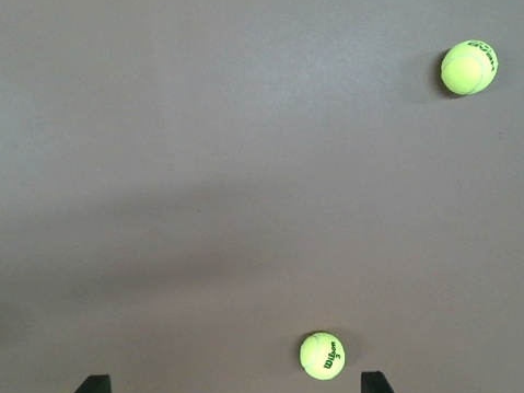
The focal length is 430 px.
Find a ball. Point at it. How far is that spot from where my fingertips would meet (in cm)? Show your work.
Where the fingertips would meet: at (237, 379), depth ≈ 16.4 cm
Ball: at (470, 65), depth ≈ 52.7 cm
Ahead = object depth − fingertip depth = 52.7 − 16.4 = 36.3 cm
Right of the fingertips ≈ 26.9 cm
Down from the fingertips ≈ -26.0 cm
Total distance = √(ahead² + right² + down²) = √(36.3² + 26.9² + (-26.0)²) = 52.1 cm
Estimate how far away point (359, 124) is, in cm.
59.5
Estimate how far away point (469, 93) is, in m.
0.56
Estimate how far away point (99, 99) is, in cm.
58.4
